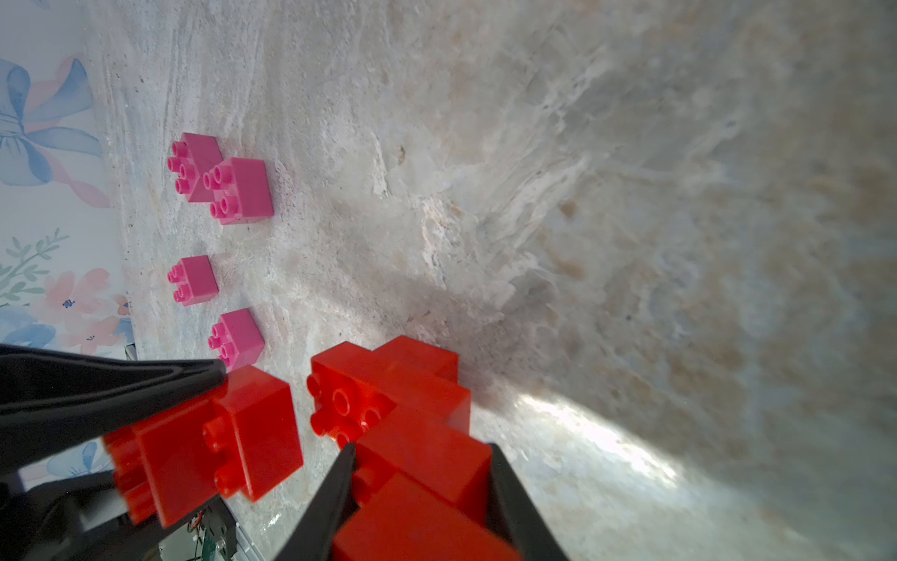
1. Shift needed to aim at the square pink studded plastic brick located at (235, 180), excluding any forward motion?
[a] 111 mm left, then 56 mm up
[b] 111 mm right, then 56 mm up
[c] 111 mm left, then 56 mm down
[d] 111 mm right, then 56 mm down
a
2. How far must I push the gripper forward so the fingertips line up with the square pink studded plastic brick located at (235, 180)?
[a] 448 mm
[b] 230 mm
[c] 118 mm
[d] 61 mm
c
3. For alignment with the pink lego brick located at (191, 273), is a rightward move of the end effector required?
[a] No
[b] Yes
a
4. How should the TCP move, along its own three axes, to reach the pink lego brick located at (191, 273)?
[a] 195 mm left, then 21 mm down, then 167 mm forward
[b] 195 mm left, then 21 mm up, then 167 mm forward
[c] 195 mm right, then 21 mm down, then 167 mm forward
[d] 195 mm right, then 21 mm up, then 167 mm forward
a
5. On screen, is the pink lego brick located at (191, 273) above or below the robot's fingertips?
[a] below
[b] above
b
